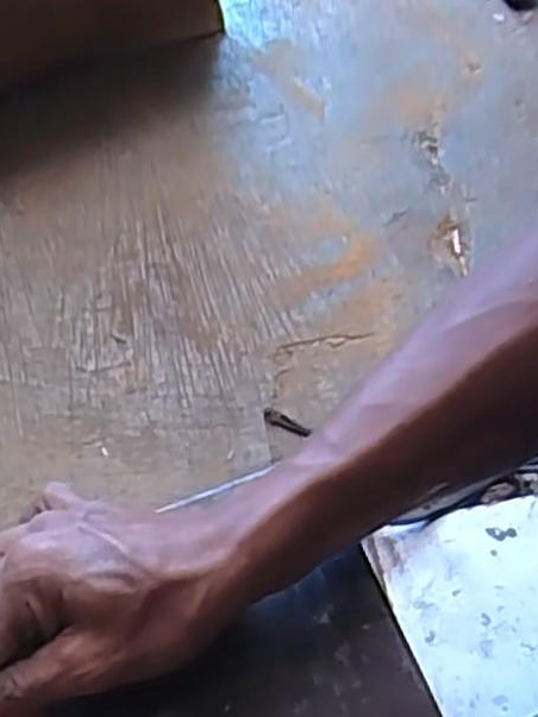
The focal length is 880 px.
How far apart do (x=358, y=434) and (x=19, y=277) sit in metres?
0.52

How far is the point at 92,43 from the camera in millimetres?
897

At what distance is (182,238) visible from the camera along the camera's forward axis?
0.82 meters

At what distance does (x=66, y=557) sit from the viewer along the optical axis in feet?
1.06

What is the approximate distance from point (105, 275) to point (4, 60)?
23.7 centimetres

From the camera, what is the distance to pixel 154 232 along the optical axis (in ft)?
2.70

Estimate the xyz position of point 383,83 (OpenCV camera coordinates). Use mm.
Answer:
(107, -254, 903)

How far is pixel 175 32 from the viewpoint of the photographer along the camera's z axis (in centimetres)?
92.1

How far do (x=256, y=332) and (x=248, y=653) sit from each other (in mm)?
413

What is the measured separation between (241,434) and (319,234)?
0.20m

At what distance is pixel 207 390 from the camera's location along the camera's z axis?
743 mm

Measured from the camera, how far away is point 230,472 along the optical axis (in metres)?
0.70

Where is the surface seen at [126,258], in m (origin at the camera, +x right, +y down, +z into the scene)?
(-0.128, -0.085, 0.807)

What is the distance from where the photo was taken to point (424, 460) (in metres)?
0.36

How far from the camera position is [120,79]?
0.92m

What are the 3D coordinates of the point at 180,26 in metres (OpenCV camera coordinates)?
(-0.089, -0.314, 0.921)

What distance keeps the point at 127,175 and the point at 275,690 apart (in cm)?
58.9
